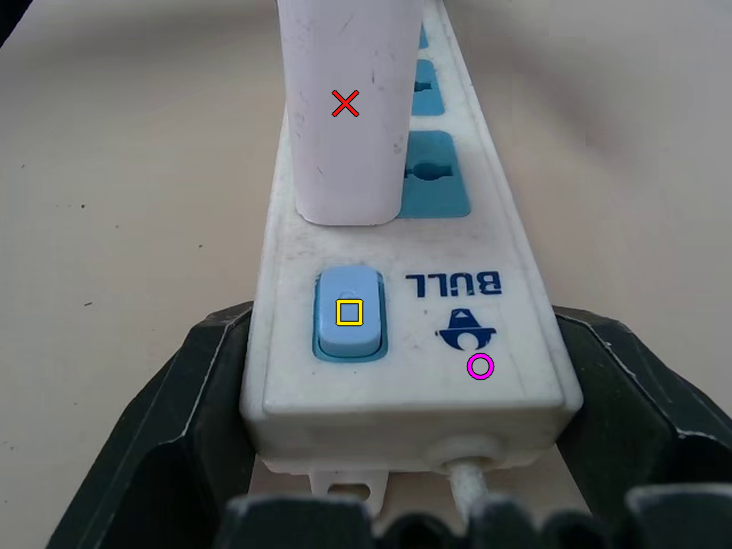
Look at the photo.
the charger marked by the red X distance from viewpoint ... 3.0 inches
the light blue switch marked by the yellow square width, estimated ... 0.4 inches
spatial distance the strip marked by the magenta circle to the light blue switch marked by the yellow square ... 0.9 inches
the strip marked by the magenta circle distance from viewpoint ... 2.9 inches
